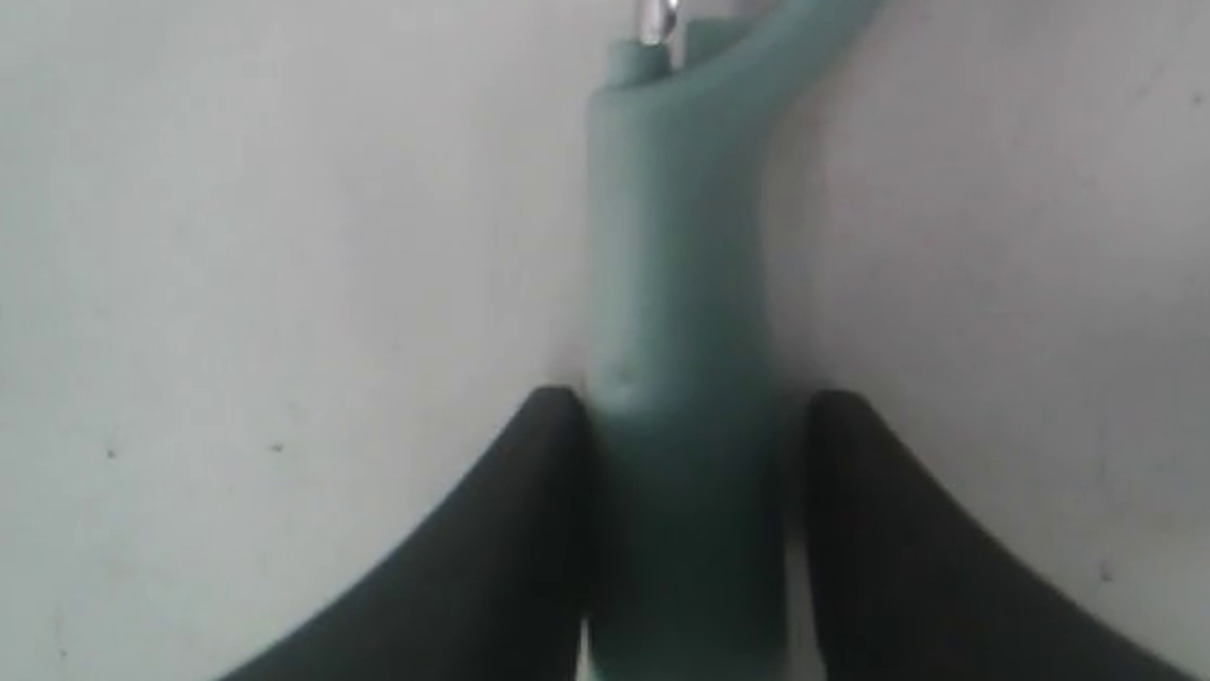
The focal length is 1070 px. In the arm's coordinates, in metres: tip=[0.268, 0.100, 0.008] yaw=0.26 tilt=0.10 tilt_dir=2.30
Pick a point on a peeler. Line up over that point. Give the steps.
Peeler: at (677, 259)
Where the gripper would land: (686, 472)
Offset right in the picture ≈ -0.001 m
Offset up in the picture ≈ 0.028 m
Picture right, in the arm's axes = (cos(yaw), sin(yaw)) = (cos(0.26), sin(0.26)) = (0.966, 0.257)
Picture up, in the arm's axes = (-sin(yaw), cos(yaw)) = (-0.257, 0.966)
Move = offset right · picture right + offset up · picture up = -0.001 · (0.966, 0.257) + 0.028 · (-0.257, 0.966) = (-0.008, 0.027) m
Target = tip + move = (0.268, 0.100) + (-0.008, 0.027) = (0.260, 0.127) m
Distance to move = √((-0.008)² + 0.027²) = 0.028 m
Already lined up (within 0.02 m)? 0.028 ≥ 0.02, so no
